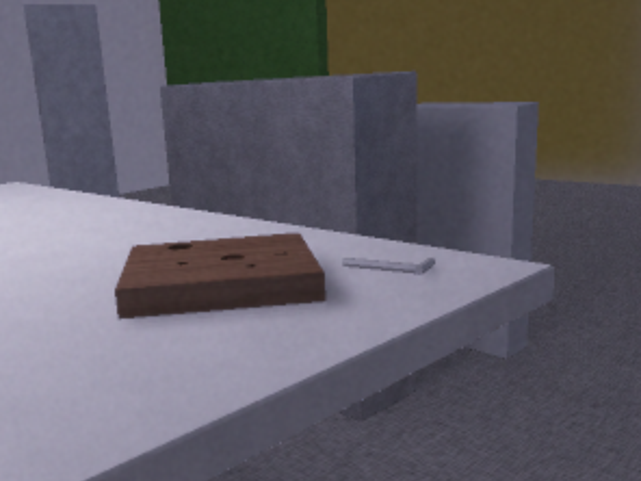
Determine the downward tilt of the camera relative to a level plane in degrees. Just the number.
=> 13
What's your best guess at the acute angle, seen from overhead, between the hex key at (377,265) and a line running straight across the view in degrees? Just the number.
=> 28
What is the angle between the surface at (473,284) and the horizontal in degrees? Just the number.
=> 0
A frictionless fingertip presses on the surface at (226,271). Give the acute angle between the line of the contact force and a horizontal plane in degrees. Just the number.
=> 88
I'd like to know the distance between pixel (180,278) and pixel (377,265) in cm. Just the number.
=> 16.5
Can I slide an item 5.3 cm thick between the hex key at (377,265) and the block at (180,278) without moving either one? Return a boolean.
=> False
